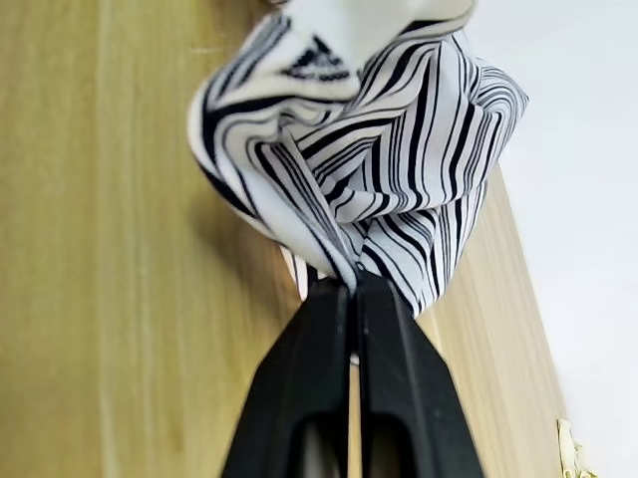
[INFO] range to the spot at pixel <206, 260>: 11 centimeters
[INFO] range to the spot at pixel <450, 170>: 16 centimeters
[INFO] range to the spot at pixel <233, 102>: 8 centimeters
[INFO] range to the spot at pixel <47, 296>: 8 centimeters
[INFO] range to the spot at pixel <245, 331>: 12 centimeters
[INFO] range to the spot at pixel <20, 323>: 8 centimeters
